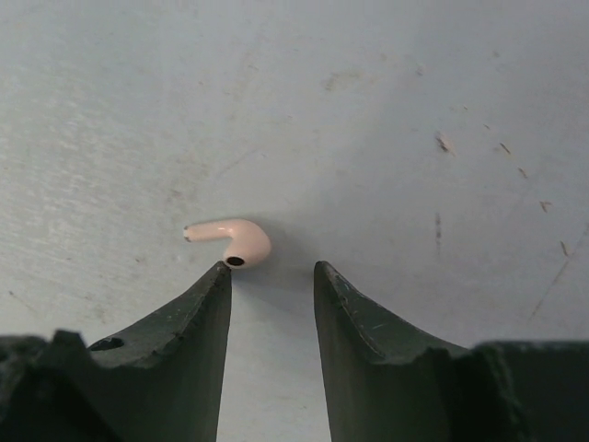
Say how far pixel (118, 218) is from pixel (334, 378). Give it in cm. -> Straight line: 9.8 cm.
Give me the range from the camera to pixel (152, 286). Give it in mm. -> Pixel (152, 286) sits about 154 mm away.
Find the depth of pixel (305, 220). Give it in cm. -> Estimated at 14.6 cm.
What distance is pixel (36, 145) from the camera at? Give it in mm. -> Roughly 136 mm.
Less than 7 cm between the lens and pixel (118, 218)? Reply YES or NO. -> NO
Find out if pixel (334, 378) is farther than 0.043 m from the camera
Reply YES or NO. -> YES
